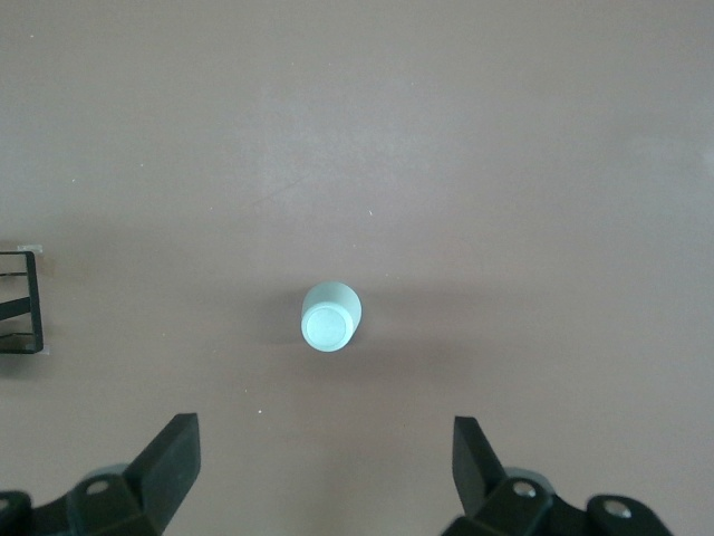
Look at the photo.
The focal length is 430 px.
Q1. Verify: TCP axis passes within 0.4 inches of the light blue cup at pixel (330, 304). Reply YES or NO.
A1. NO

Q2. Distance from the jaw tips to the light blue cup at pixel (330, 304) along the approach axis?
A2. Something like 12.1 inches.

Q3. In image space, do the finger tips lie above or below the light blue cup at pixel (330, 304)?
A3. The finger tips appear below the light blue cup at pixel (330, 304) in the image.

